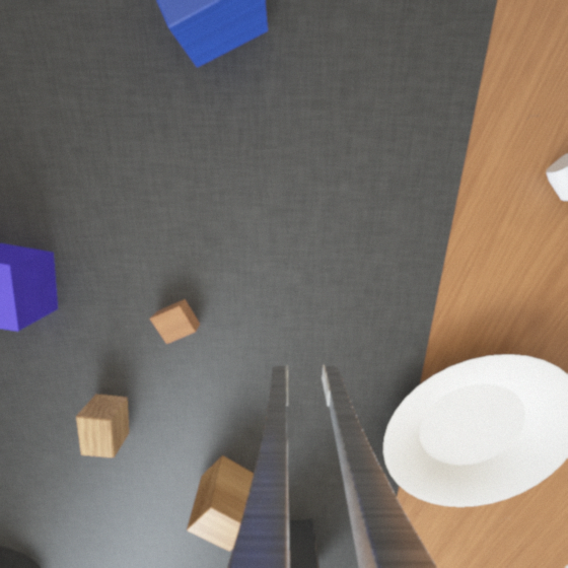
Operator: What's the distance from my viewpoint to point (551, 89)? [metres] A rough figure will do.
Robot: Around 0.16 metres.
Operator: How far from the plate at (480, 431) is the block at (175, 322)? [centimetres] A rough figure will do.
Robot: Roughly 25 centimetres in a straight line.
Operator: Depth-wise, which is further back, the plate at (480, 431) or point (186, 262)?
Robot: The plate at (480, 431) is the more distant one.
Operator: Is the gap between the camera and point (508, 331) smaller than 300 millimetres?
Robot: yep
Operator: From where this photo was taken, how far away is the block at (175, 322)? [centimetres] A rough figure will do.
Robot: Maybe 19 centimetres.
